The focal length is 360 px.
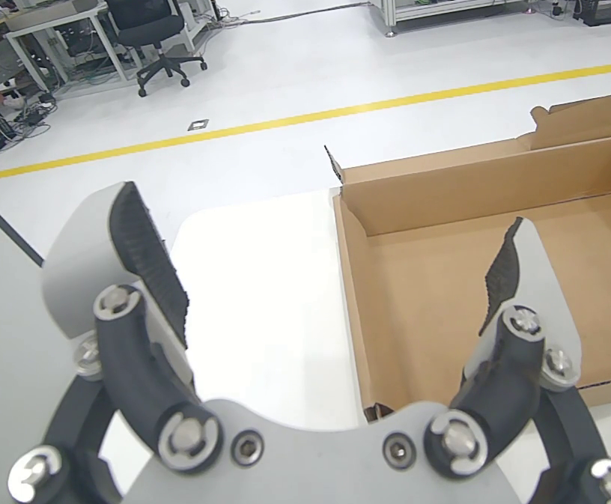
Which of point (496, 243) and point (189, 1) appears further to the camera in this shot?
point (189, 1)

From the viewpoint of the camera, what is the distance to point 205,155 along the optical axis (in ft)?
6.54

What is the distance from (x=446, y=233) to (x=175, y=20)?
3.10 m

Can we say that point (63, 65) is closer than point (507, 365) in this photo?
No

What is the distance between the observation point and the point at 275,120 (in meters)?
2.09

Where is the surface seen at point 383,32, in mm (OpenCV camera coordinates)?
(645, -1806, 2700)

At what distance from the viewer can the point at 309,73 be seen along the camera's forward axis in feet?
8.06

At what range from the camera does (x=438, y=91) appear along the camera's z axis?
196.0 centimetres

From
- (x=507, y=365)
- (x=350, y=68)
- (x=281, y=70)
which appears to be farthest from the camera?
(x=281, y=70)

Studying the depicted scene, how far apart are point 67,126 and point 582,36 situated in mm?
3831

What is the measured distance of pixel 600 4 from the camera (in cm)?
212.0

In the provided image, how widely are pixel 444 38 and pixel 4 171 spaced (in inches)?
129.46

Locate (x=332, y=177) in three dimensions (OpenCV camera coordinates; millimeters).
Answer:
(124, -347, 1642)

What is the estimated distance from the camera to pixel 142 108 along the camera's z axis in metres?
2.63

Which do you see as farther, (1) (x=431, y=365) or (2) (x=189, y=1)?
(2) (x=189, y=1)

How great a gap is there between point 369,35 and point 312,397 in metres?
3.12

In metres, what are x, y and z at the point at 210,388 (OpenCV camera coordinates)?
(-0.083, 0.119, 0.335)

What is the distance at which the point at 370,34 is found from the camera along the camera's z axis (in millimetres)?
2738

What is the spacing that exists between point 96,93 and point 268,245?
350.6 cm

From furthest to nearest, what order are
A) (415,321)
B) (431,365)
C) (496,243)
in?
(496,243) > (415,321) > (431,365)

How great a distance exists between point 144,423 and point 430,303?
0.983 feet

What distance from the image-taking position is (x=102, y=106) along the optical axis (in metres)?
2.83

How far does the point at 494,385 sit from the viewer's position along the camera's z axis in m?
0.07
